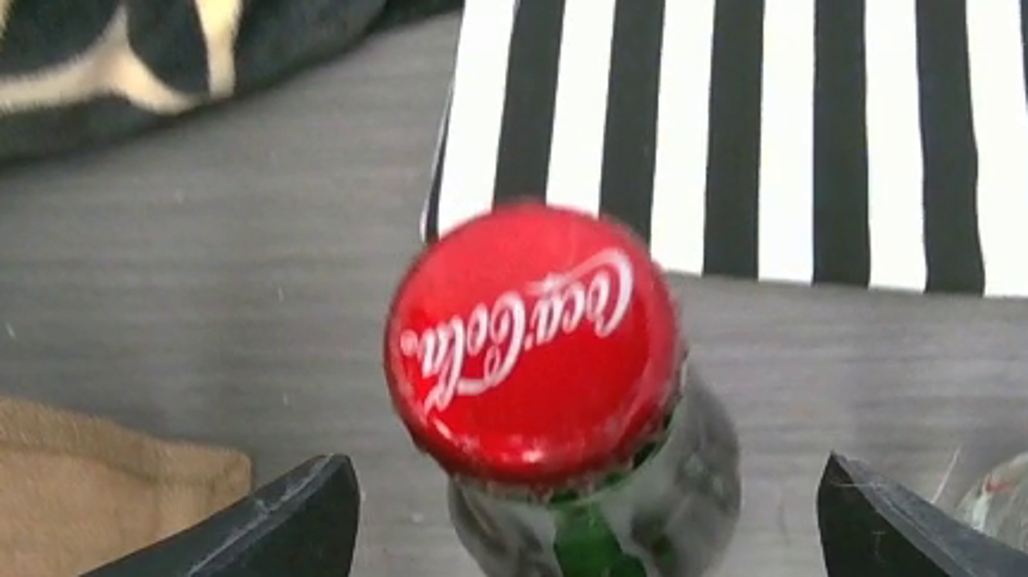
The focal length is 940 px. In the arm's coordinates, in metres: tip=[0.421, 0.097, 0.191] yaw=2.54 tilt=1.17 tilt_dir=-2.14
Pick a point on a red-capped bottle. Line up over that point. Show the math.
Red-capped bottle: at (535, 346)
Where the gripper would land: (584, 480)
Gap right in the picture ~ 0.001 m
Gap up in the picture ~ -0.002 m
Picture right, in the arm's axes = (cos(yaw), sin(yaw)) = (cos(2.54), sin(2.54)) = (-0.824, 0.566)
Picture up, in the arm's axes = (-sin(yaw), cos(yaw)) = (-0.566, -0.824)
Move = gap right * picture right + gap up * picture up = 0.001 * (-0.824, 0.566) + (-0.002) * (-0.566, -0.824) = (0.000, 0.002) m
Target = tip + move = (0.421, 0.097) + (0.000, 0.002) = (0.421, 0.099) m
Length of the move = sqrt(0.000**2 + 0.002**2) = 0.002 m
Already lined up (within 0.02 m)? 0.002 < 0.02, so yes
